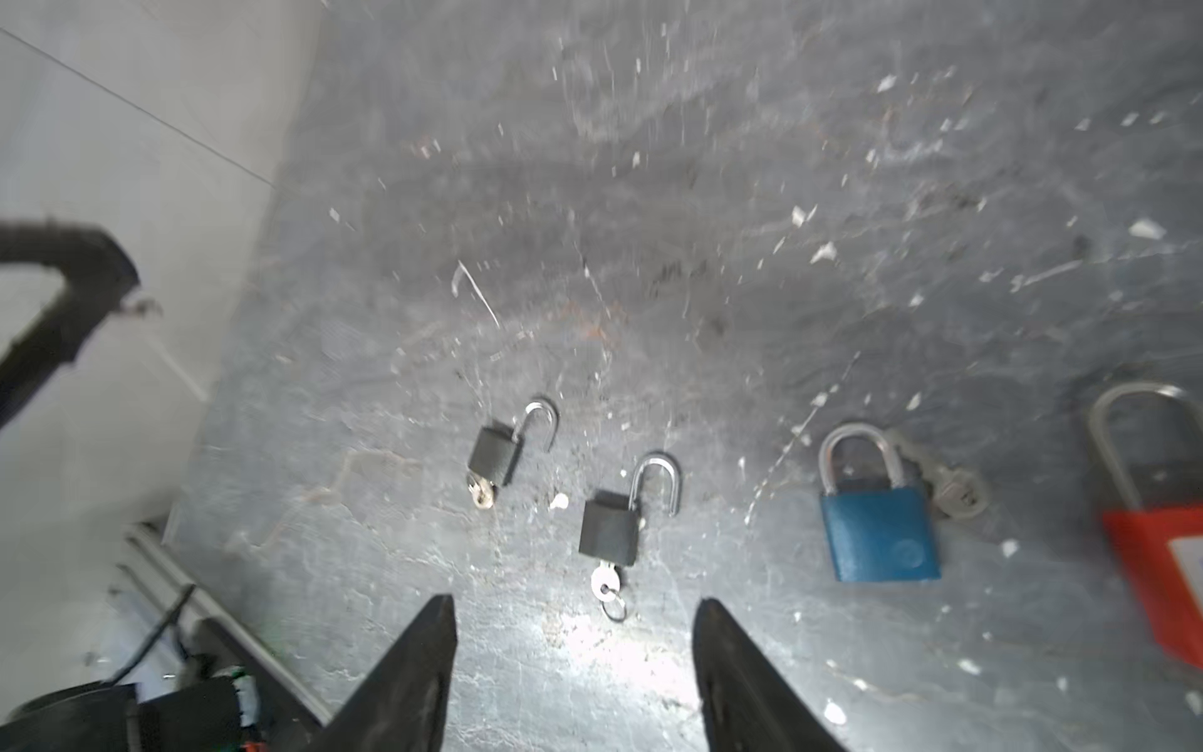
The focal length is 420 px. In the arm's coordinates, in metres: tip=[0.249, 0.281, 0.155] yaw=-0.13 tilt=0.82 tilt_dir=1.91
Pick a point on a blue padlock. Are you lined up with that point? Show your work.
Blue padlock: pixel (879, 526)
Going straight down, the gripper lands at: (692, 542)
Gap right in the picture ≈ 0.081 m
Gap up in the picture ≈ 0.011 m
Picture right, in the arm's axes = (cos(yaw), sin(yaw)) = (cos(-0.13), sin(-0.13)) = (0.992, -0.130)
Picture up, in the arm's axes = (-sin(yaw), cos(yaw)) = (0.130, 0.992)
Move = gap right · picture right + gap up · picture up = 0.081 · (0.992, -0.130) + 0.011 · (0.130, 0.992) = (0.082, 0.000) m
Target = tip + move = (0.249, 0.281) + (0.082, 0.000) = (0.331, 0.281) m
Distance to move = √(0.082² + 0.000²) = 0.082 m
Lined up (within 0.02 m)? 0.082 ≥ 0.02, so no
